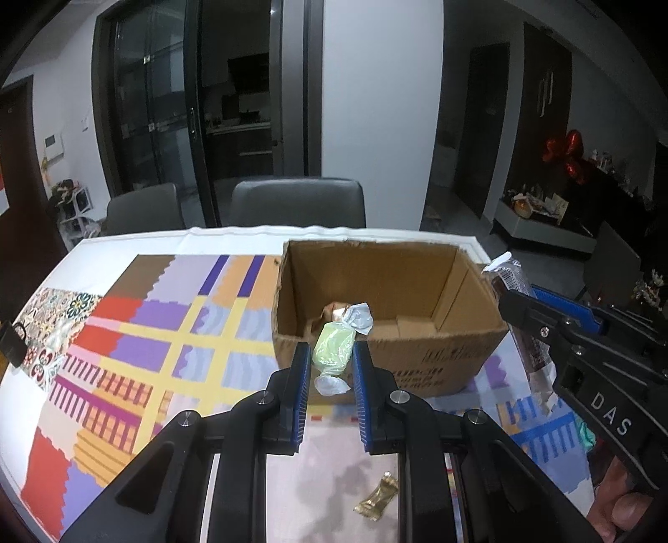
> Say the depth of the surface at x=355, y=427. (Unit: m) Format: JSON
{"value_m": 0.279}
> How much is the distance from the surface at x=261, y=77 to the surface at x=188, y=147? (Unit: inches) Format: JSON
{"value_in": 85.4}
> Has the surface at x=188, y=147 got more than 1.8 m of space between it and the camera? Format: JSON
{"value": false}
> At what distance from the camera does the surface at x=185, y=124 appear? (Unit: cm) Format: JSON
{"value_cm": 113.5}
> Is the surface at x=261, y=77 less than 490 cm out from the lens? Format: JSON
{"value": true}
